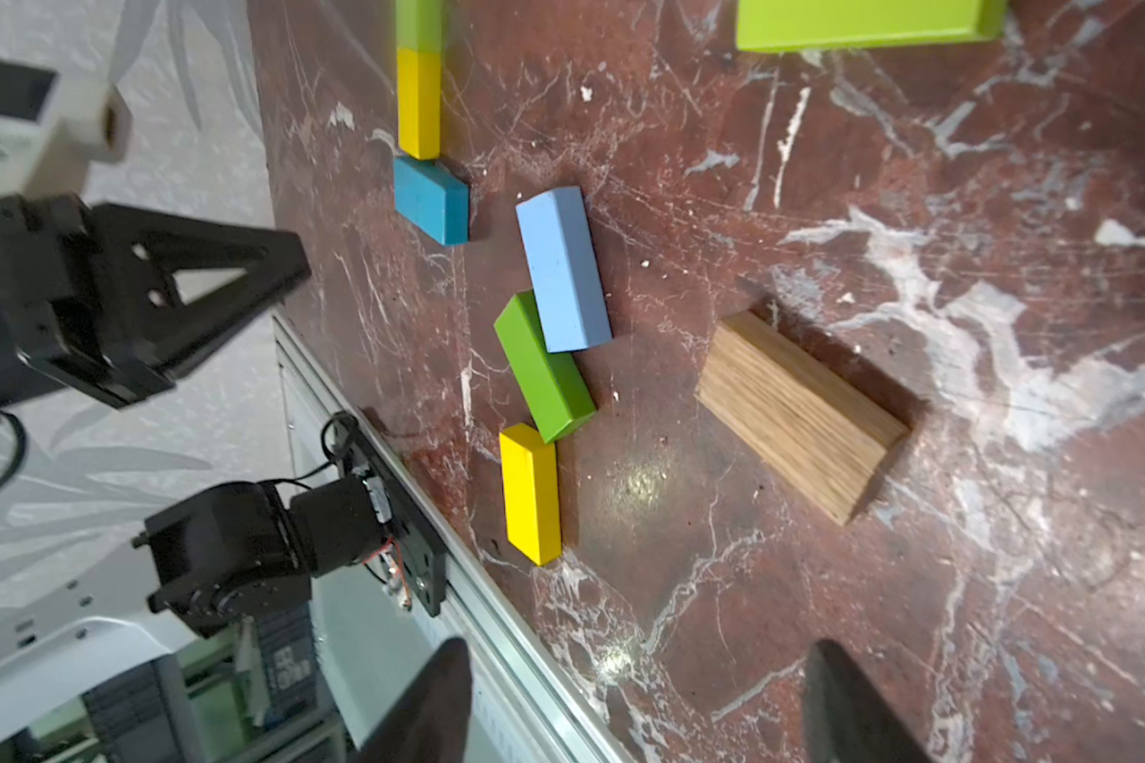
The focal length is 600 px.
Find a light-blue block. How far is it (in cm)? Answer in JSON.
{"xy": [550, 217], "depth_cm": 24.1}
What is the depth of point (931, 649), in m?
0.17
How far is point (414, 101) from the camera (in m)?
0.31
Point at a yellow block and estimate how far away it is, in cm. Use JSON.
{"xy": [526, 452], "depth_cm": 29.4}
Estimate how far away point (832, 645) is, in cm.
9.0
